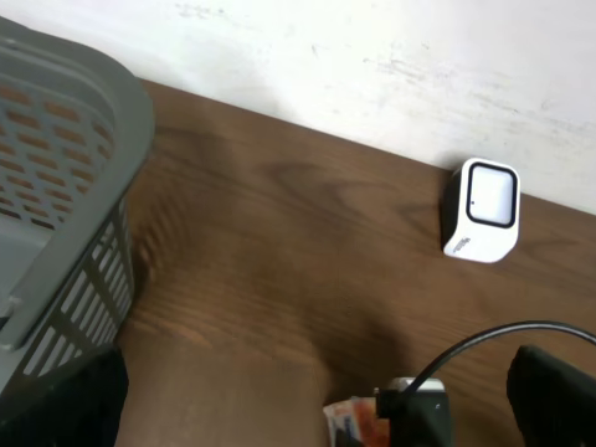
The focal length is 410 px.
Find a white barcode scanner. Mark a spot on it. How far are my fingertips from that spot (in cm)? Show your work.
Where the fingertips would meet: pixel (310, 366), depth ≈ 9.5 cm
White barcode scanner: pixel (483, 186), depth ≈ 53.8 cm
Forward = object depth − fingertip depth = 53.8 − 9.5 = 44.3 cm
Right of the fingertips ≈ 22.7 cm
Down from the fingertips ≈ -8.3 cm
Straight-line distance = √(forward² + right² + down²) = √(44.3² + 22.7² + (-8.3)²) = 50.5 cm
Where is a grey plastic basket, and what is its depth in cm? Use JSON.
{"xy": [34, 122], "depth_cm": 33.4}
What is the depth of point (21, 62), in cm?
27.0
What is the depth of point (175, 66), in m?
0.586
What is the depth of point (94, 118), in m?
0.293
